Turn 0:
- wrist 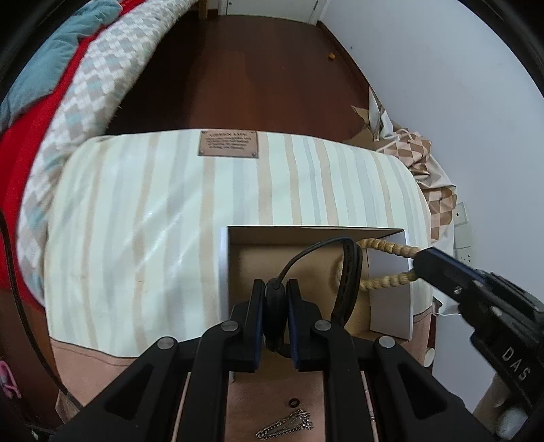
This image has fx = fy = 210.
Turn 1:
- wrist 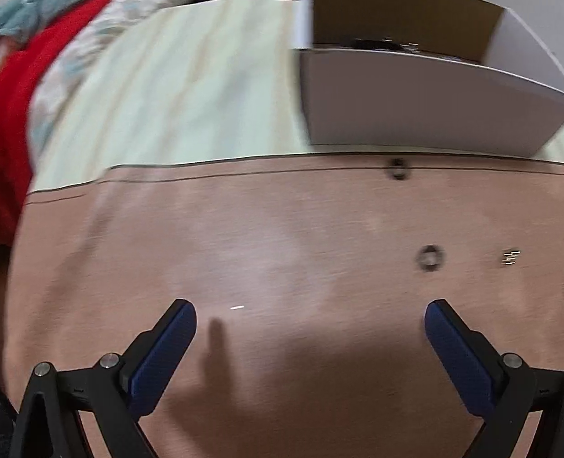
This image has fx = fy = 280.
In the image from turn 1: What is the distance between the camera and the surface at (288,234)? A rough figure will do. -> 15 centimetres
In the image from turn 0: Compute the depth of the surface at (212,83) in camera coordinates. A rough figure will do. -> 81 centimetres
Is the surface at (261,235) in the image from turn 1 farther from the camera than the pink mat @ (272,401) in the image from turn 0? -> No
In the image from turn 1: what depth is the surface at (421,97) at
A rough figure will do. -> 12 centimetres
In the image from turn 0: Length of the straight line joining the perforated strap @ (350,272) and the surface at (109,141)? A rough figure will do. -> 33 centimetres
